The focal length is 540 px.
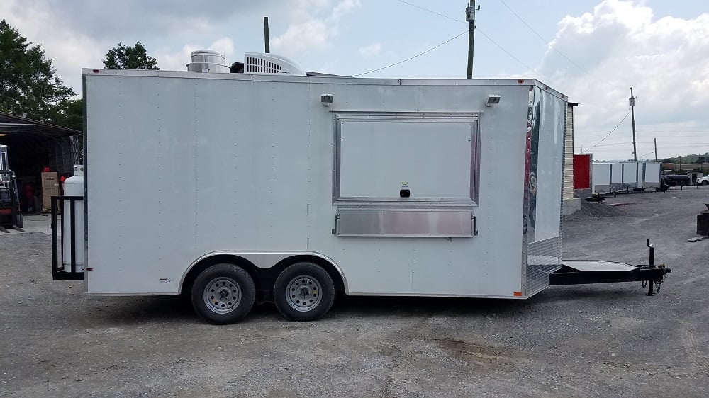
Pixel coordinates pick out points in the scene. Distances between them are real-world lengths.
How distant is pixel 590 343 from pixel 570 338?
229 mm

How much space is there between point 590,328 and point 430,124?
3138 millimetres

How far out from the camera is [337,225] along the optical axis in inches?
254

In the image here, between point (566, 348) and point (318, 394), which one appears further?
point (566, 348)

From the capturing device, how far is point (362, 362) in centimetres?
529

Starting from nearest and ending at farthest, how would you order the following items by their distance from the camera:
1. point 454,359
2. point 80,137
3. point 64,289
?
point 454,359 → point 64,289 → point 80,137

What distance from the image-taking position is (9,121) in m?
21.9

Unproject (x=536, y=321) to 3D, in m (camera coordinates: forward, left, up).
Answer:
(6.76, -2.30, -1.55)

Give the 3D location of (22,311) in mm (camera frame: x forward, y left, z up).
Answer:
(7449, 4623, -1564)

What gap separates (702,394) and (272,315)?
4691 millimetres

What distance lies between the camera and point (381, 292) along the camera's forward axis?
21.6ft

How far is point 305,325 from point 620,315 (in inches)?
162

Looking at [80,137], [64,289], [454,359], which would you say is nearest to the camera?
[454,359]

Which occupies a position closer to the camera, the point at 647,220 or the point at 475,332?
the point at 475,332

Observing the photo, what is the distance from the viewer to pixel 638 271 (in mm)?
7789

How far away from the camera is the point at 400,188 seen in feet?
21.2

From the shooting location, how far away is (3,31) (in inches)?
1651

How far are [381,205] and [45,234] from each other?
1354cm

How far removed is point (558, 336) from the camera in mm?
6176

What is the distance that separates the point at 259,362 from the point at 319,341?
33.1 inches

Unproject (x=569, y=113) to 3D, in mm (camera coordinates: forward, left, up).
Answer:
(22938, -9223, 3662)

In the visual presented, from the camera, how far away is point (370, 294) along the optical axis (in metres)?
6.59

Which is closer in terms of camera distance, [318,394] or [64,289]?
[318,394]
